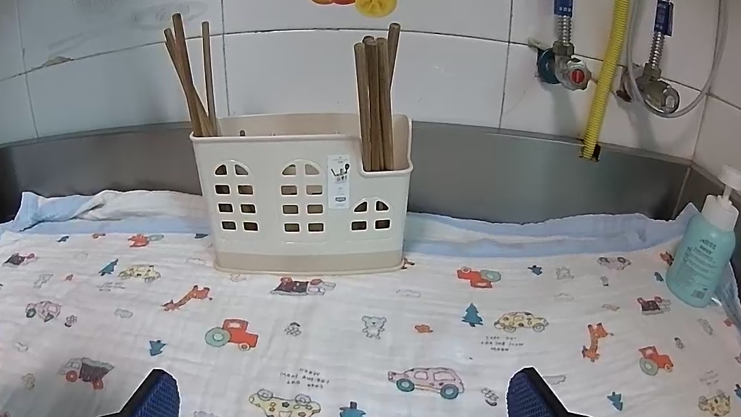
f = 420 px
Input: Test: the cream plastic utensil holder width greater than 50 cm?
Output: no
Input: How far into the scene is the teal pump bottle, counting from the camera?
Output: 33.5 cm
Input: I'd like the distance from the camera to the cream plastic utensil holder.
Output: 36.8 cm
